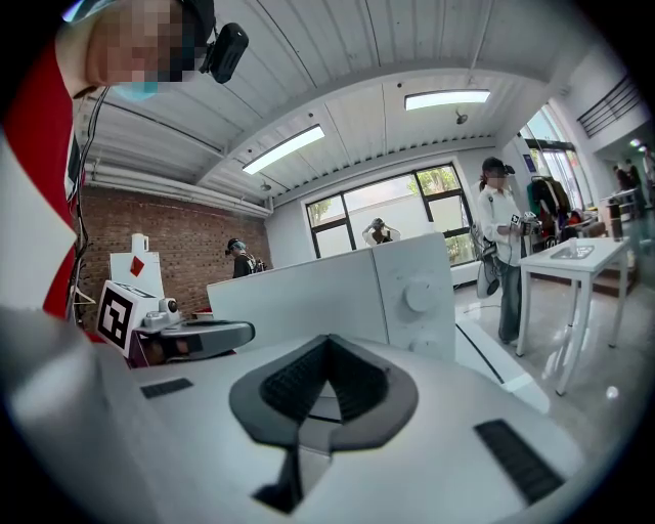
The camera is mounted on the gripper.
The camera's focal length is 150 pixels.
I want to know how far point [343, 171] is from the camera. I'd say 2.94 m.
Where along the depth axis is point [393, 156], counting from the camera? I'd say 2.56 m.
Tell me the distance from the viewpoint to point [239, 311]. Maybe 0.26 m.
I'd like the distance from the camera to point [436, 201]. Point [436, 201] sits about 2.66 m away.
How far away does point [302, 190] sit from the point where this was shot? It's 3.30 m away.
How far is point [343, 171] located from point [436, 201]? It comes to 2.01 m.
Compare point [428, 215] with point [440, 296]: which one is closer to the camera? Point [440, 296] is closer to the camera.
